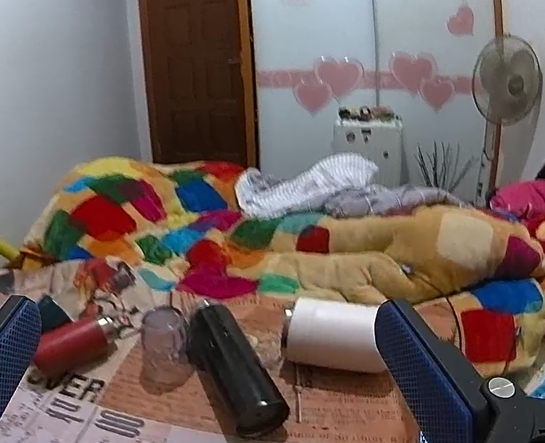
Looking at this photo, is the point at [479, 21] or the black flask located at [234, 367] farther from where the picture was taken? point at [479, 21]
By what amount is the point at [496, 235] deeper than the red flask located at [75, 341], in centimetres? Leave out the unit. 28.5
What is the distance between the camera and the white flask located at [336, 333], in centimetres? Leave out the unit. 45.5
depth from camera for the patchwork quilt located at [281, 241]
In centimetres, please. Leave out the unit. 97.3
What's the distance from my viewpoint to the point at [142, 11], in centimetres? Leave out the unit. 265.5
